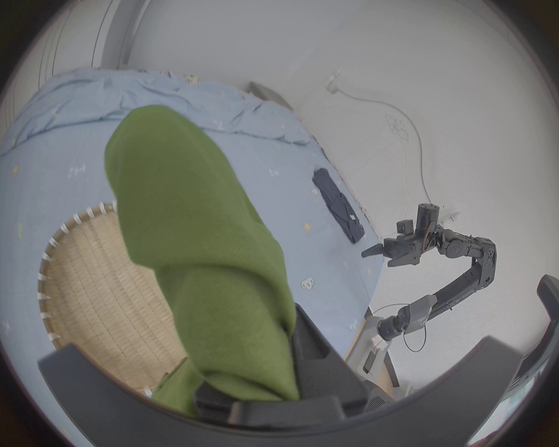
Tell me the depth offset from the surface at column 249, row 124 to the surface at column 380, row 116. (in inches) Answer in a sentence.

Seen from the camera, the surface at column 380, row 116 lies further off than the surface at column 249, row 124 by about 8.5in.

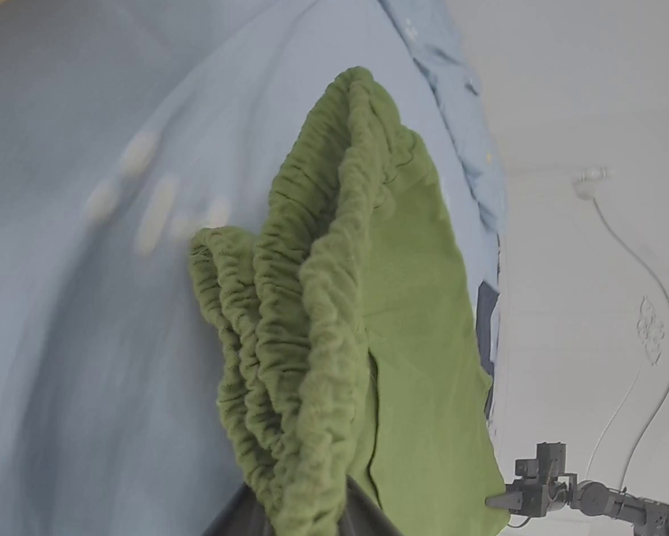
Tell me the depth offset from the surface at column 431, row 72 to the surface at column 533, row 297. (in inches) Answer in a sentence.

Seen from the camera, the surface at column 533, row 297 lies further off than the surface at column 431, row 72 by about 19.6in.

